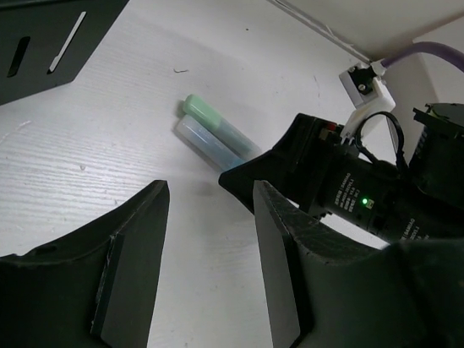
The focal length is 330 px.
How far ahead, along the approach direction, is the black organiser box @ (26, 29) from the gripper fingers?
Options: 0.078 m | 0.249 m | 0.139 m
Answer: 0.078 m
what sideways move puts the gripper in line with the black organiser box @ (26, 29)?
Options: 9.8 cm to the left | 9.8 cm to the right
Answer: 9.8 cm to the left
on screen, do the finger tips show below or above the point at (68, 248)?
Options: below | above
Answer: above
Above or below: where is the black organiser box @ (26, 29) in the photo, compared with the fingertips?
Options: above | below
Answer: above
